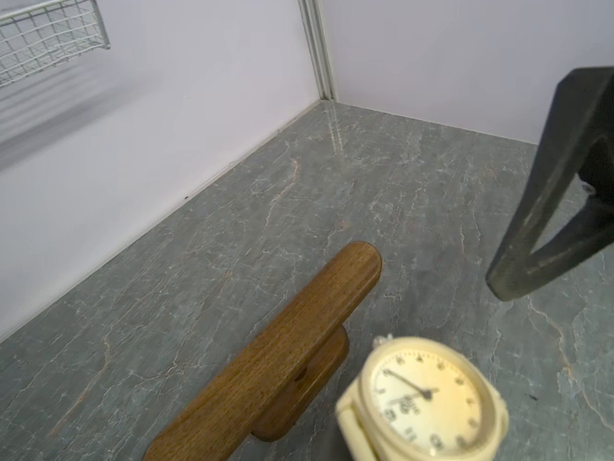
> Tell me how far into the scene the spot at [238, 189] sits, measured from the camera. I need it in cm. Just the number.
61.1
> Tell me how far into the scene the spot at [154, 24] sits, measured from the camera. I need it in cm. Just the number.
54.3
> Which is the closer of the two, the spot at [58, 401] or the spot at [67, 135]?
spot at [58, 401]
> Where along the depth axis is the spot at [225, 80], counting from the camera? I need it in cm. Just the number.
64.7
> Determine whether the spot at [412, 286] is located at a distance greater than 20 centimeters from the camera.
Yes.
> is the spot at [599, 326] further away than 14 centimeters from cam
Yes.
